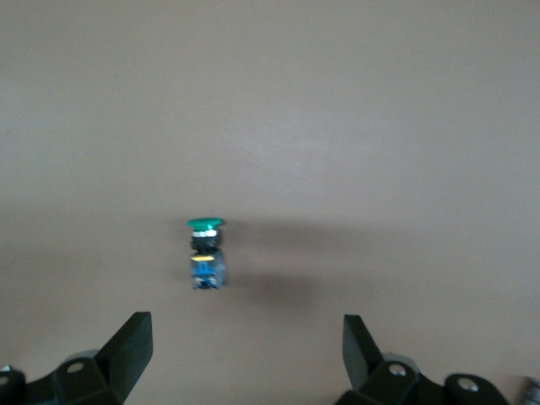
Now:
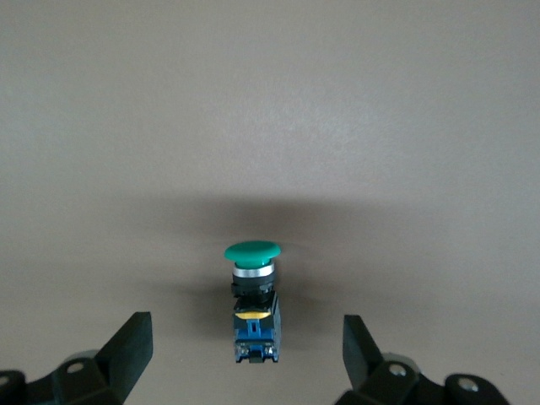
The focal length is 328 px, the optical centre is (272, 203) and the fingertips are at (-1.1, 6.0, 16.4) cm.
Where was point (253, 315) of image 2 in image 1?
[201, 258]
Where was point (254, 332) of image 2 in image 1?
[203, 270]
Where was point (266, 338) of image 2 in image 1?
[210, 273]
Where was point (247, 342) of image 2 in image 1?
[199, 276]
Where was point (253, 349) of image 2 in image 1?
[203, 281]
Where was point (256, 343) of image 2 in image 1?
[204, 277]
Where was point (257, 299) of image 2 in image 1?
[206, 250]
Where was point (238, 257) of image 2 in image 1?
[194, 224]
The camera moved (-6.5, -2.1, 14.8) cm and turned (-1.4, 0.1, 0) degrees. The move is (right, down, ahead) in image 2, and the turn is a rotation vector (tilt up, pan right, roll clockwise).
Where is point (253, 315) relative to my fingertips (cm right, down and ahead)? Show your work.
Match in image 1: (201, 258)
Lens distortion: small
With the camera's turn undone = (201, 258) rotated by (1.4, -0.1, 0) degrees = (201, 250)
Parallax in y = 250 - 315 = -65 px
Pixels from centre = 250 - 203 = 47 px
Depth = (focal length * move down - pixels from centre * move ahead) / parallax = (328 * (-2.1) - 47 * 14.8) / (-65) = (-688.8 - 695.6) / (-65) = -1384.4 / (-65) = 21.3 cm
Right of the camera = (x - centre x) * depth / focal length = (253 - 272) * 21.3 / 328 = -1.2 cm
Down from the camera = (y - centre y) * depth / focal length = (315 - 203) * 21.3 / 328 = 7.3 cm
Offset = (right, down, depth) - fingertips = (-1.2, 7.3, 21.3) - (-1.1, 6.0, 16.4) = (-0.1, 1.3, 4.9) cm
Is that point where the fingertips would close? no
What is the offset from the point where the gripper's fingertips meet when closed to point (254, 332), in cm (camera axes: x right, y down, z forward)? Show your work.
Match in image 1: (203, 270)
Lens distortion: small
With the camera's turn undone = (203, 270) rotated by (1.4, -0.1, 0) degrees = (203, 262)
Parallax in y = 262 - 332 = -70 px
Pixels from centre = 262 - 203 = 59 px
Depth = (focal length * move down - pixels from centre * move ahead) / parallax = (328 * (-2.1) - 59 * 14.8) / (-70) = (-688.8 - 873.2) / (-70) = -1562 / (-70) = 22.3 cm
Right of the camera = (x - centre x) * depth / focal length = (254 - 272) * 22.3 / 328 = -1.2 cm
Down from the camera = (y - centre y) * depth / focal length = (332 - 203) * 22.3 / 328 = 8.8 cm
Offset = (right, down, depth) - fingertips = (-1.2, 8.8, 22.3) - (-1.1, 6.0, 16.4) = (-0.1, 2.8, 5.9) cm
Is that point where the fingertips would close? no
